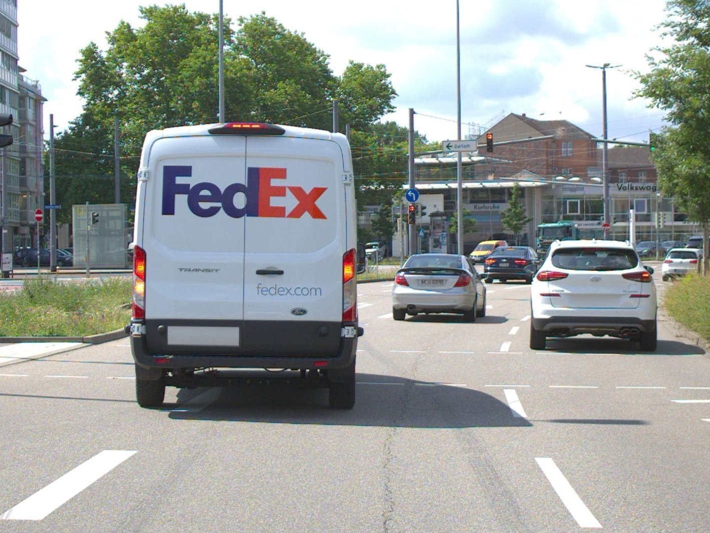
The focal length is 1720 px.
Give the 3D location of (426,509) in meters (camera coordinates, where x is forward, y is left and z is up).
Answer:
(9.97, -0.41, -1.40)

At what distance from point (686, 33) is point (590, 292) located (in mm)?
7759

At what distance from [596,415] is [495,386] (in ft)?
10.4

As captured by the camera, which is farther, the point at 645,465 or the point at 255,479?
the point at 645,465

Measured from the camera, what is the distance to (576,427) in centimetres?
1461

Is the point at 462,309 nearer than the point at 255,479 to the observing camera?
No

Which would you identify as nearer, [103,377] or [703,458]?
[703,458]

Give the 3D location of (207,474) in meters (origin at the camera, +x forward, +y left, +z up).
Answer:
(11.25, 0.96, -1.36)

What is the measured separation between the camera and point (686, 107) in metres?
30.0

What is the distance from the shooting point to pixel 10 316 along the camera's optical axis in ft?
88.7

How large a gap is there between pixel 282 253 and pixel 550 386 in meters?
5.43

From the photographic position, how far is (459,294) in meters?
34.3

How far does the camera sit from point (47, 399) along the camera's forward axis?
54.2 ft

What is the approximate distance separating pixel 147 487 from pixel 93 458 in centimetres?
165

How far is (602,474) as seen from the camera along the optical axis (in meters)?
11.6

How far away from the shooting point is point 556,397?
57.2 ft

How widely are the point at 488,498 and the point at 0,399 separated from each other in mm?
7267

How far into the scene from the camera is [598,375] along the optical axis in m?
20.4

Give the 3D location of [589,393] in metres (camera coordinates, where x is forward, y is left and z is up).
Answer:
(18.12, -2.47, -1.32)

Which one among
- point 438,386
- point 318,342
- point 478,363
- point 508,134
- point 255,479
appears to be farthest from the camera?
point 508,134

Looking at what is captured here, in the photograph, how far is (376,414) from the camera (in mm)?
15529

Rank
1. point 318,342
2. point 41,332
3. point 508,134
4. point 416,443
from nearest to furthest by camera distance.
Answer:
point 416,443 → point 318,342 → point 41,332 → point 508,134

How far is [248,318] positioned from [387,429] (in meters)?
1.48
